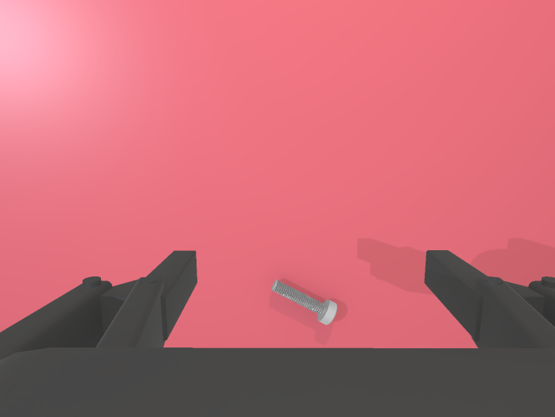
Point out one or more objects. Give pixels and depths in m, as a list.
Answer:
- bolt [307, 302]: 0.273 m

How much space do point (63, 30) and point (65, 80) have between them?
28 millimetres

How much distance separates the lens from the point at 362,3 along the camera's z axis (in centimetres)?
24.6

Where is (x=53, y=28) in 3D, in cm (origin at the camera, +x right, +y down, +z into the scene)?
(-12.9, -10.3, 24.6)

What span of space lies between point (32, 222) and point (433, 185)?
0.830 feet

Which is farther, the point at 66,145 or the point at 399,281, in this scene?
the point at 399,281

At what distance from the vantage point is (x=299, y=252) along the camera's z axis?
27.7cm

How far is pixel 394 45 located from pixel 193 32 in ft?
0.385

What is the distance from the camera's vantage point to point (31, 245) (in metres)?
0.273

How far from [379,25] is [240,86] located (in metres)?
0.088

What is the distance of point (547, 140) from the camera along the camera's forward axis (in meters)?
0.264

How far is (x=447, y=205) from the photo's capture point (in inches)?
10.69

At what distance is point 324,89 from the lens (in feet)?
0.839

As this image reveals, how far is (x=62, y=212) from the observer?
0.883 feet

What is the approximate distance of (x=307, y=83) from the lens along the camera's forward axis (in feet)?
0.836

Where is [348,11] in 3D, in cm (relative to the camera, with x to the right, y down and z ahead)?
(4.1, -11.3, 24.7)

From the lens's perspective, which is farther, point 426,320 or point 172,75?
point 426,320
